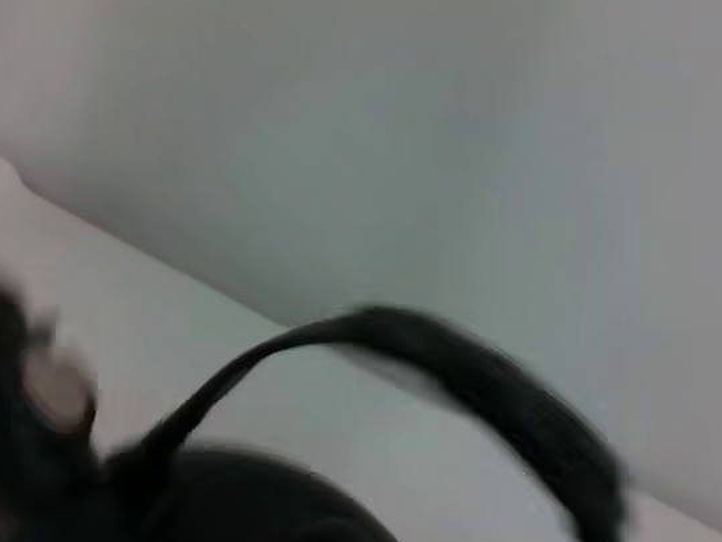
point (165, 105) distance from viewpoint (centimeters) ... 54.1
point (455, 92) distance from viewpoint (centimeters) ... 44.9
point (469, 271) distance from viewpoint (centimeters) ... 46.8
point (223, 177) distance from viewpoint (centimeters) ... 53.0
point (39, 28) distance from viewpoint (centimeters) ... 57.7
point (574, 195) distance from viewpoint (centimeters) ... 43.2
